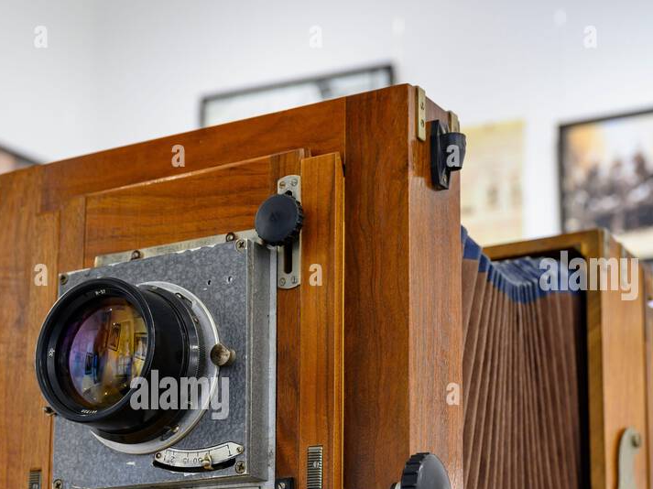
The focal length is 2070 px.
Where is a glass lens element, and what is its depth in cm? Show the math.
Pixel: (103, 352)
Endpoints: (87, 407), (120, 298)
Size in the image = √((120 − 87)² + (407 − 298)²) = 114 px
True size ≈ 8.3 cm
Distance = focal length × true size / size in the image = 2070 × 8.3 / 114 = 150.7 cm
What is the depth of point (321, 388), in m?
1.500
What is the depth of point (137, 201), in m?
1.623
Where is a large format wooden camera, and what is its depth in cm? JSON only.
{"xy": [314, 450], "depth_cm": 149.4}
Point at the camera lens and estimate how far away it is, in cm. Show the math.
Pixel: (115, 355)
Endpoints: (49, 404), (186, 304)
Size in the image = √((186 − 49)² + (404 − 304)²) = 170 px
True size ≈ 12.2 cm
Distance = focal length × true size / size in the image = 2070 × 12.2 / 170 = 148.6 cm
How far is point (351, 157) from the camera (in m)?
1.545
